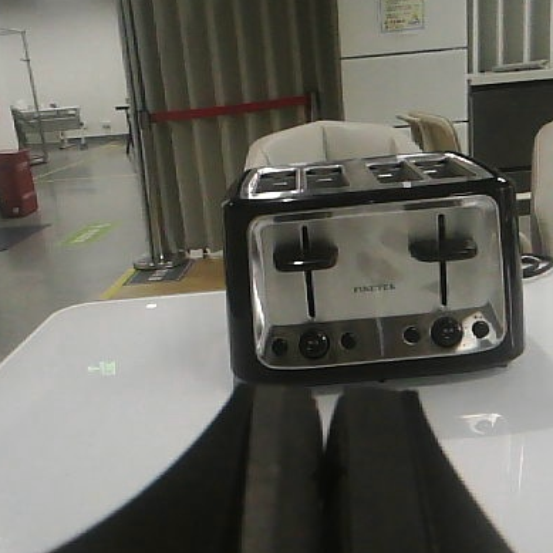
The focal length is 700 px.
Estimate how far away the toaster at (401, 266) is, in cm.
60.0
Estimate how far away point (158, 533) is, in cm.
7.5
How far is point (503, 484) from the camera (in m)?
0.463
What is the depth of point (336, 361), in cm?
60.2
